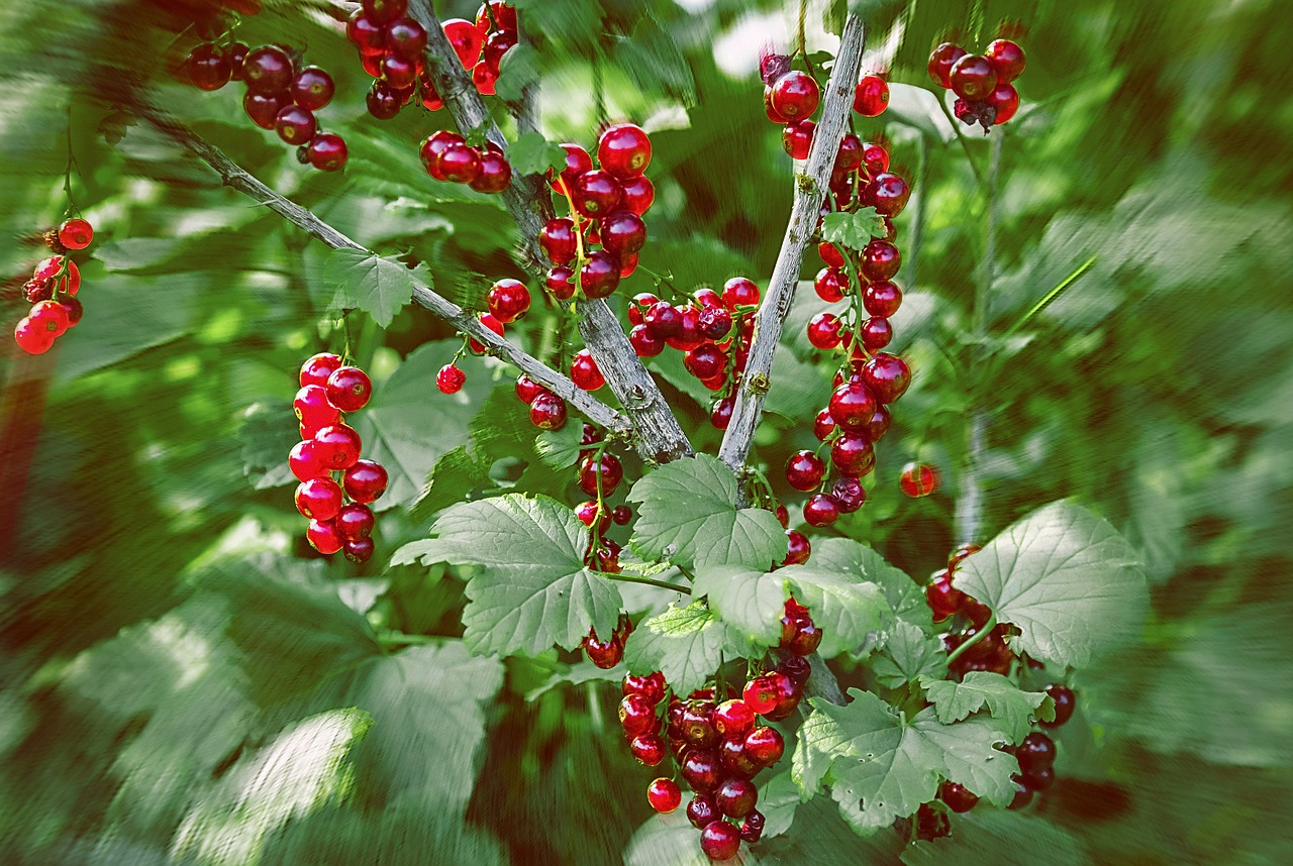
Along the viewing direction, how far away is the gray woody stem @ column 419, row 293?
Options: 0.224m | 0.152m
0.224m
how long is the cluster of red currants @ column 333, row 459
Options: 0.019m | 0.045m | 0.068m | 0.029m
0.045m
How distant is the cluster of red currants @ column 333, row 459 from the green leaf @ column 897, row 759?
Options: 0.133m | 0.320m | 0.207m | 0.086m
0.133m
distance camera the cluster of red currants @ column 333, row 459
Options: 0.241m | 0.055m | 0.115m | 0.503m
0.241m
Before the grasp: does the cluster of red currants @ column 333, row 459 fit within a 0.009m grip aperture?
Options: No | Yes
No
What's the camera depth reading for the green leaf @ column 897, row 759?
Options: 0.220m | 0.024m | 0.050m | 0.104m
0.220m
